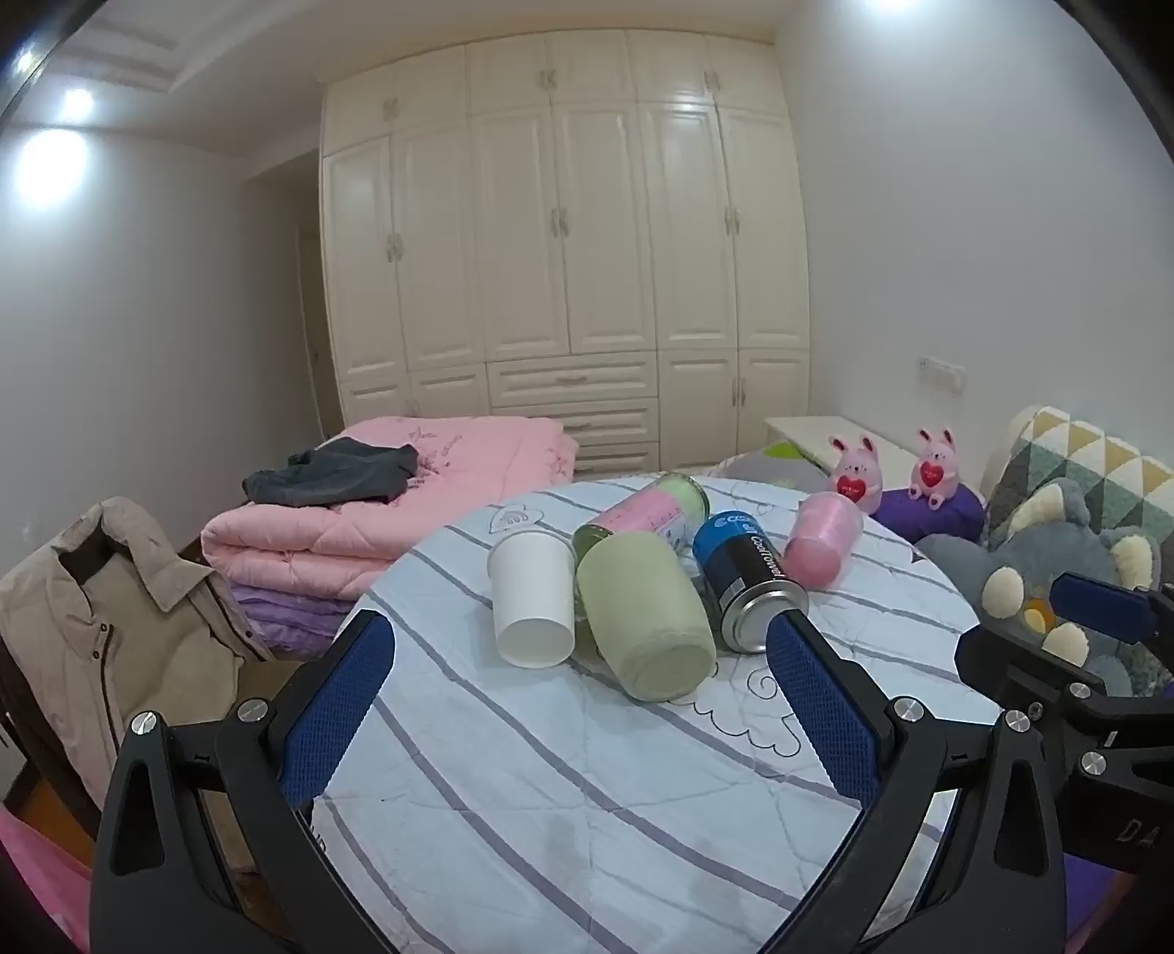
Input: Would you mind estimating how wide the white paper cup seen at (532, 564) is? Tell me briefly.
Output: Approximately 2.2 inches.
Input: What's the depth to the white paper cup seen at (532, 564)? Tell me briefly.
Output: Maybe 12.6 inches.
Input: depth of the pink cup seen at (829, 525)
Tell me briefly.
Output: Its depth is about 13.5 inches.
